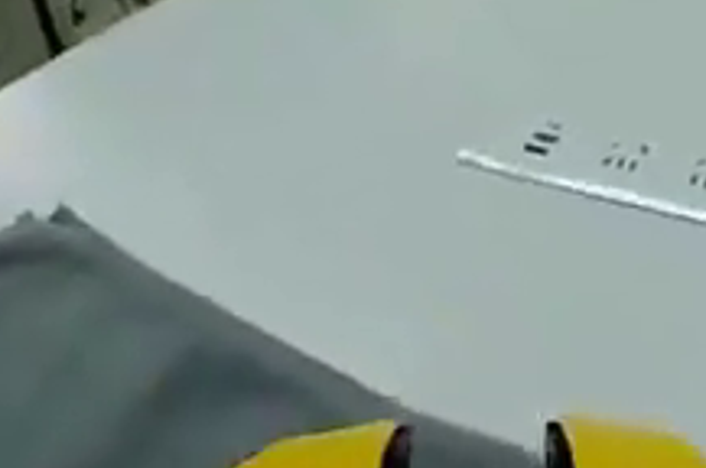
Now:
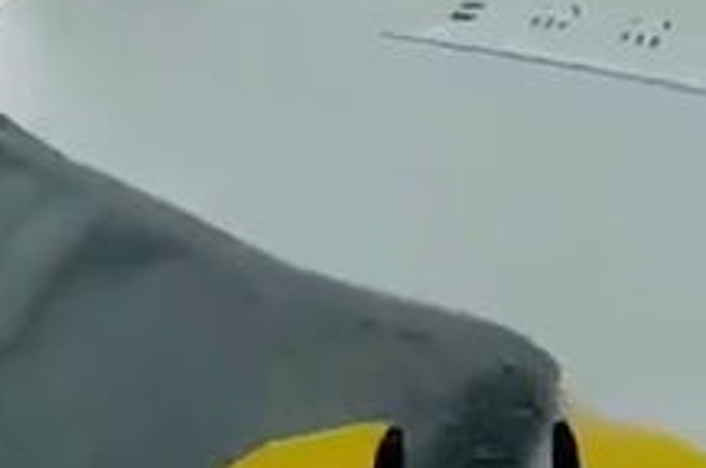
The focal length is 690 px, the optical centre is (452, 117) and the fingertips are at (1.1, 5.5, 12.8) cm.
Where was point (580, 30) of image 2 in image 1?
[648, 171]
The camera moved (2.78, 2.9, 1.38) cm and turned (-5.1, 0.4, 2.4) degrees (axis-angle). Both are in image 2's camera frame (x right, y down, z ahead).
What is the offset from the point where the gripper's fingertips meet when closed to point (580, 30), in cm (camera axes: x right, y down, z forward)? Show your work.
Same point in image 1: (648, 171)
Lens distortion: small
Corrected for the turn = (648, 171) rotated by (5.1, -0.4, -2.4) degrees = (643, 101)
Disparity in y = 101 − 30 = 71 px
Pixels from centre = 101 − 117 = -16 px
Depth = (focal length × move down − pixels from centre × move ahead) / disparity = (690 × 2.9 − (-16) × 1.38) / 71 = (2001 − (-22.08)) / 71 = 2023.08 / 71 = 28.5 cm
Right of the camera ≈ 5.4 cm
Down from the camera ≈ -3.7 cm
Offset = (right, down, depth) − fingertips = (5.4, -3.7, 28.5) − (1.1, 5.5, 12.8) = (4.3, -9.2, 15.7) cm
Would closing now pinch that exact spot? no
